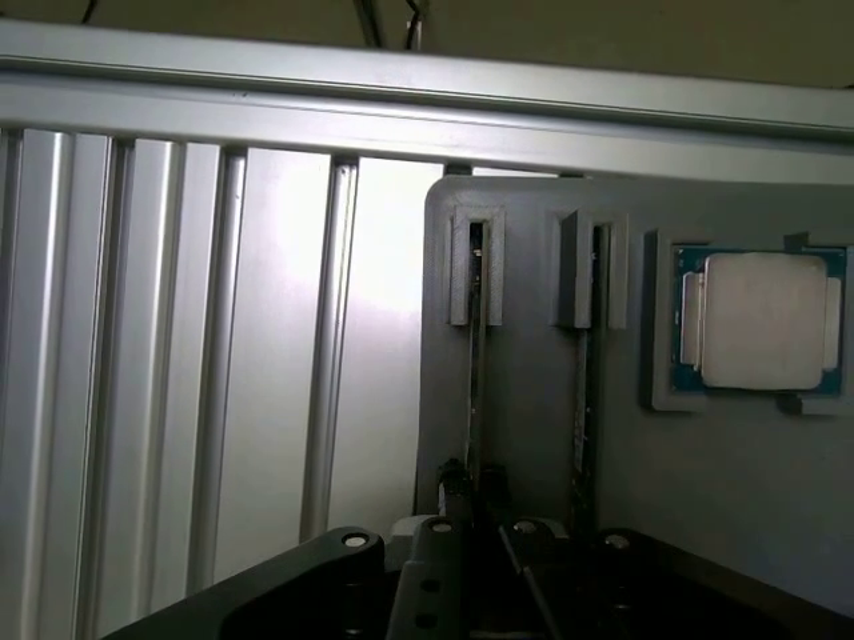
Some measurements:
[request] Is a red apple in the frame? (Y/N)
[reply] N
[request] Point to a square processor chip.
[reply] <755, 320>
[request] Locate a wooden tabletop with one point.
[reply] not found
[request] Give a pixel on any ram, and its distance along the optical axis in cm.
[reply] <475, 372>, 16.5 centimeters
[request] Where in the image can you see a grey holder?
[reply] <534, 452>
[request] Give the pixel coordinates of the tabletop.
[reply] <172, 400>
